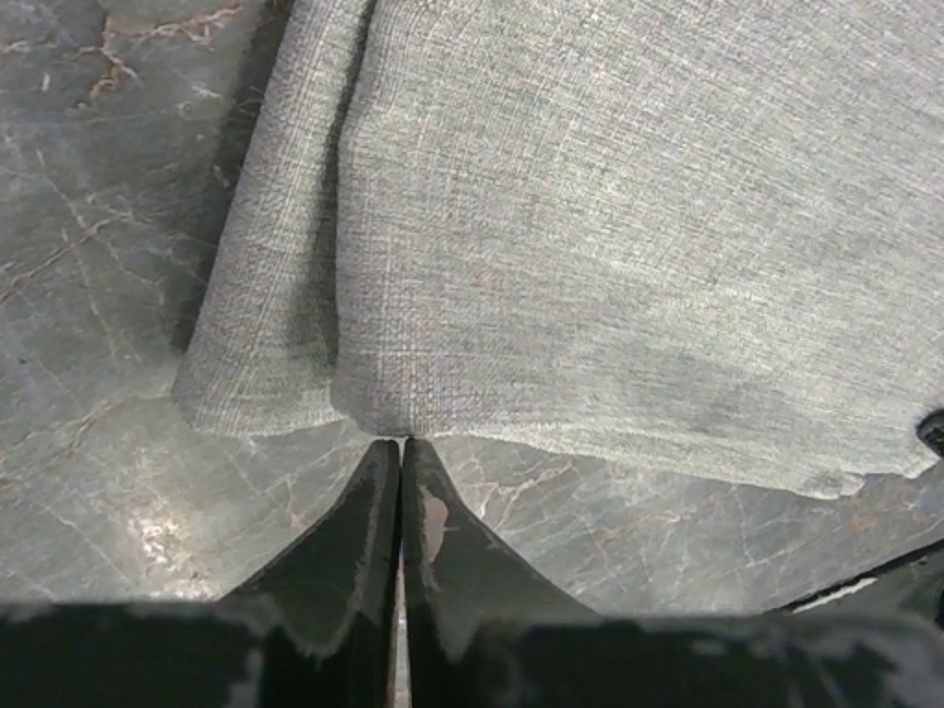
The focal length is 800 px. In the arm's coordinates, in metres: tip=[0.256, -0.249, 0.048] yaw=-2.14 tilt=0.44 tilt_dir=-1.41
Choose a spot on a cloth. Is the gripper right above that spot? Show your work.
Cloth: at (688, 174)
Spot straight below the gripper: (369, 399)
Error right in the image ~ 0.081 m
Error up in the image ~ 0.033 m
Image right, in the arm's axes = (cos(yaw), sin(yaw)) = (cos(-2.14), sin(-2.14)) = (-0.539, -0.842)
Image up, in the arm's axes = (-sin(yaw), cos(yaw)) = (0.842, -0.539)
Move = error right * image right + error up * image up = 0.081 * (-0.539, -0.842) + 0.033 * (0.842, -0.539) = (-0.016, -0.086) m
Goal = tip + move = (0.256, -0.249) + (-0.016, -0.086) = (0.240, -0.335) m
Length of the move = sqrt((-0.016)**2 + (-0.086)**2) = 0.087 m
Lined up (within 0.02 m)? 0.087 >= 0.02, so no
